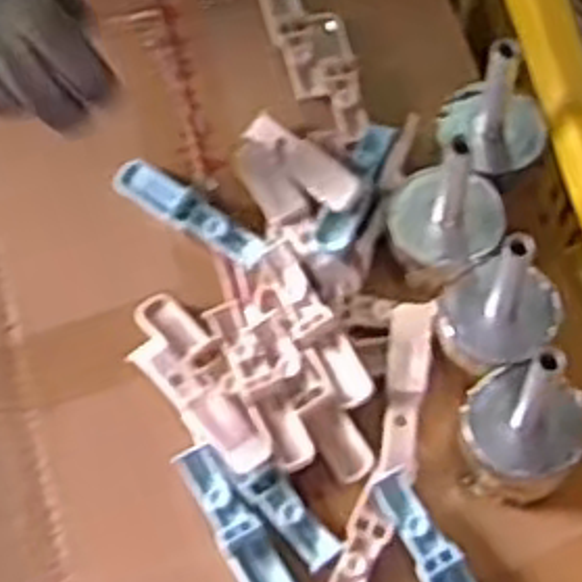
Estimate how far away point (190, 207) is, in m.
0.673
